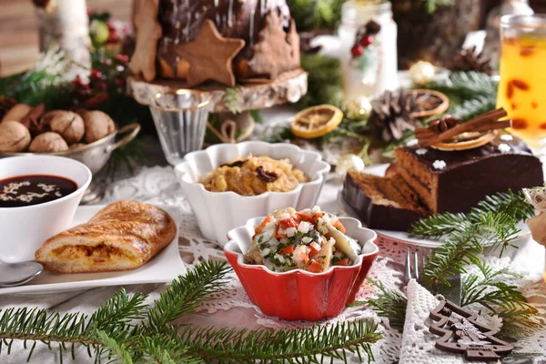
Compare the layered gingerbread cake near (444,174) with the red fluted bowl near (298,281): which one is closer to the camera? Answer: the red fluted bowl
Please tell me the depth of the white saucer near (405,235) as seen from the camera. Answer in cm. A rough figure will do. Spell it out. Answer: eighty-eight centimetres
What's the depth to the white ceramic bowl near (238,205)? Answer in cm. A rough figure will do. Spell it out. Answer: eighty-nine centimetres
